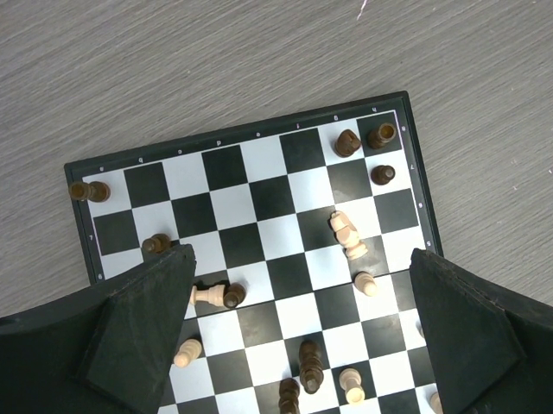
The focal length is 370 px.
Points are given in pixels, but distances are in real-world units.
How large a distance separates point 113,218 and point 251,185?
11.2 centimetres

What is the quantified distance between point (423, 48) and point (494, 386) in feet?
0.98

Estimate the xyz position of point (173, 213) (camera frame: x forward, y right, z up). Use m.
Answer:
(0.304, -0.081, -0.005)

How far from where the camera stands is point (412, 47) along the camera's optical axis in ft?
1.01

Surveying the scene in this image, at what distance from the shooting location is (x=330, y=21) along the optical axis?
314mm

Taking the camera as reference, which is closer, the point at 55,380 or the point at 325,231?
the point at 55,380

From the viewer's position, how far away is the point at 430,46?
1.012 feet

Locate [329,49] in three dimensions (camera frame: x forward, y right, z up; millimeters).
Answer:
(313, 46, 134)

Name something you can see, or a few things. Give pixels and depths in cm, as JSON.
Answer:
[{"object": "board", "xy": [270, 198], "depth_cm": 29.9}]

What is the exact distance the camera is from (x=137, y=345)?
0.10 meters

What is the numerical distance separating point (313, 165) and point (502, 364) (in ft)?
0.76

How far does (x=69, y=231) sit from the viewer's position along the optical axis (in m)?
0.33

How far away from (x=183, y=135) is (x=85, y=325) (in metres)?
0.26

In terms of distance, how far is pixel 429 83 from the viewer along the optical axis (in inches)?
12.14

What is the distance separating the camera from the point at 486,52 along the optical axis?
1.003 feet

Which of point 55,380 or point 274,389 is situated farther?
point 274,389

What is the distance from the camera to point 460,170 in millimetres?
306
